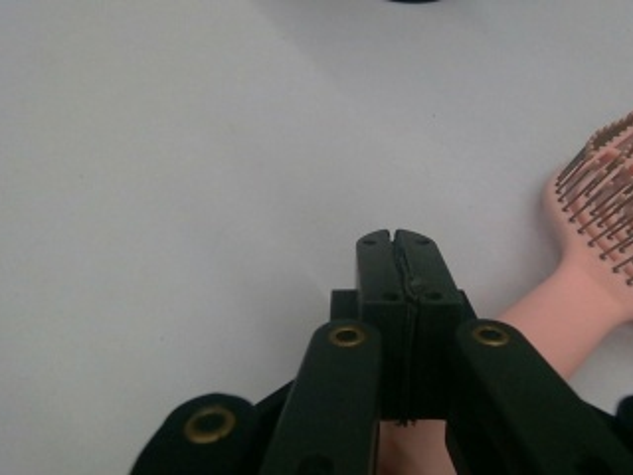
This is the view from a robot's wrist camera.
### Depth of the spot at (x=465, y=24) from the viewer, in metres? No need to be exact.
Seen from the camera, the spot at (x=465, y=24) lies at a depth of 0.20 m.

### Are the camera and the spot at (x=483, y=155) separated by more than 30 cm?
No.

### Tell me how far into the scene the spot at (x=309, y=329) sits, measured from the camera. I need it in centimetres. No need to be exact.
Along the camera's viewing axis, the spot at (x=309, y=329) is 12 cm out.

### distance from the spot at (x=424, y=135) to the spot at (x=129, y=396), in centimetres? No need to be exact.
The segment joining the spot at (x=424, y=135) and the spot at (x=129, y=396) has a length of 13 cm.

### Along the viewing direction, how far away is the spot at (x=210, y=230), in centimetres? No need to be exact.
Along the camera's viewing axis, the spot at (x=210, y=230) is 14 cm out.

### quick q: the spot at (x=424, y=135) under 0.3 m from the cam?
Yes.

